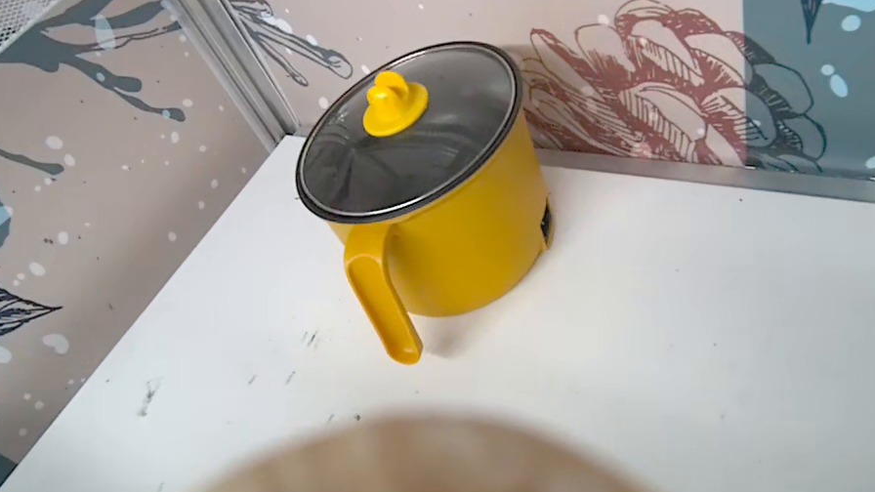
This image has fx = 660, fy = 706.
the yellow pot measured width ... 0.142 m
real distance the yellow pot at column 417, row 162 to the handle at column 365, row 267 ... 0.073 m
